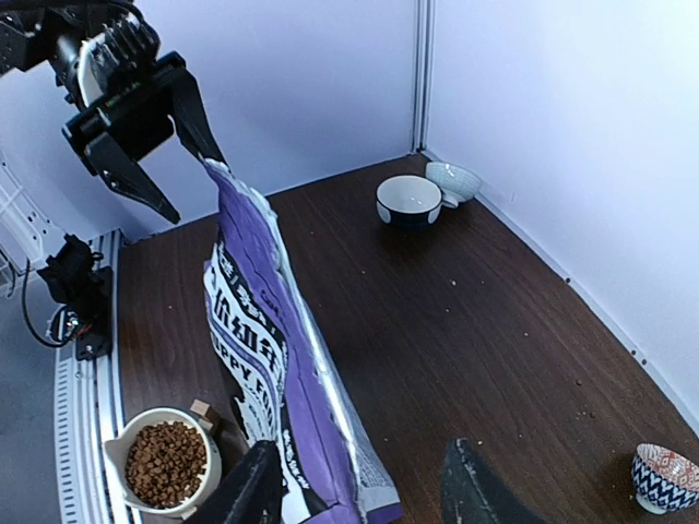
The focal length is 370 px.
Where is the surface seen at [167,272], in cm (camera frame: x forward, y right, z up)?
(59.3, -32.8, -2.3)

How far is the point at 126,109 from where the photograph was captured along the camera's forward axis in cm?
20.0

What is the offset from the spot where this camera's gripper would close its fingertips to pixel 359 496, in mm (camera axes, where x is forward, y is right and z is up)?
(33, 0, -38)

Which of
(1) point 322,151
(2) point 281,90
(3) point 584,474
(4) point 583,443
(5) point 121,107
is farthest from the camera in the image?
(1) point 322,151

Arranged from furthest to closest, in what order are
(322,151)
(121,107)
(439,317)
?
1. (322,151)
2. (439,317)
3. (121,107)

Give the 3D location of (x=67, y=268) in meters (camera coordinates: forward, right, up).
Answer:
(0.431, -0.423, -0.013)

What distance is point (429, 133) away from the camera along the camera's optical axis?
0.843 m

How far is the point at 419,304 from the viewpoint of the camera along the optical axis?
537 millimetres

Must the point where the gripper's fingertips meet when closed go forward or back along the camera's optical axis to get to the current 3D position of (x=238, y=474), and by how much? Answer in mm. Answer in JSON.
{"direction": "back", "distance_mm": 20}

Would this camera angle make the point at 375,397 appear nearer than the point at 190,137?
No

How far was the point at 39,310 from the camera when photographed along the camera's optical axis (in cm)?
52.9

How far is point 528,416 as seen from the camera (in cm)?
40.4

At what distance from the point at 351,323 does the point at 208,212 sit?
17.12 inches

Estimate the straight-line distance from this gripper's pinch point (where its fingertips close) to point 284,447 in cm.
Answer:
9.9

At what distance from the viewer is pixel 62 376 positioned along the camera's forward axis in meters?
0.441

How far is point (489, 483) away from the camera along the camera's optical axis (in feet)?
0.216

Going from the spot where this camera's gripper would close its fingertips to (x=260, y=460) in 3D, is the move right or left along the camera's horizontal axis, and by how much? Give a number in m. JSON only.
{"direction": "left", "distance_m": 0.025}

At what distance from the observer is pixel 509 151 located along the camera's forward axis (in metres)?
0.625

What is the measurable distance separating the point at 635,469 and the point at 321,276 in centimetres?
51.8

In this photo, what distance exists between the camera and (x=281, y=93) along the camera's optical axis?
2.174ft

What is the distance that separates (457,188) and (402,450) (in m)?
0.449

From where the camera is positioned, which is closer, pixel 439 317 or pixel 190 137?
pixel 190 137

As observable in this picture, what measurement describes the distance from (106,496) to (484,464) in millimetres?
495

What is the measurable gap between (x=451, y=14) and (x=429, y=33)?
0.077 metres

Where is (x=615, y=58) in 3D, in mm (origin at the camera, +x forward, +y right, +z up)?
(361, 350, 270)

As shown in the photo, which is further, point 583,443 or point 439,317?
point 439,317

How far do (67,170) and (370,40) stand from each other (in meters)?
0.657
